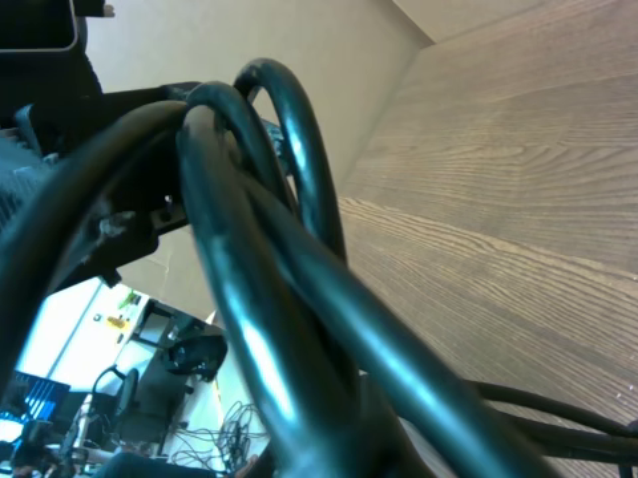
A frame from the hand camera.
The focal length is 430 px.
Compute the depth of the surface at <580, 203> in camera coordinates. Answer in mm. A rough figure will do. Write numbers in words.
Four hundred nine millimetres.
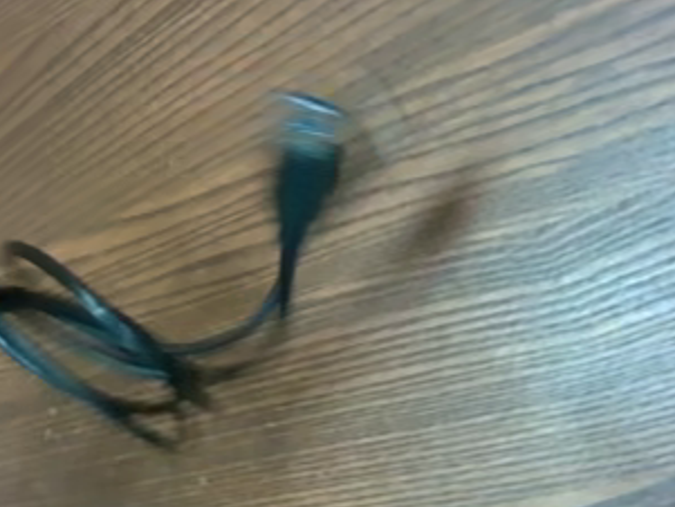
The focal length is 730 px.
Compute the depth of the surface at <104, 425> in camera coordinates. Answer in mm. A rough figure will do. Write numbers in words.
Three hundred forty-two millimetres.
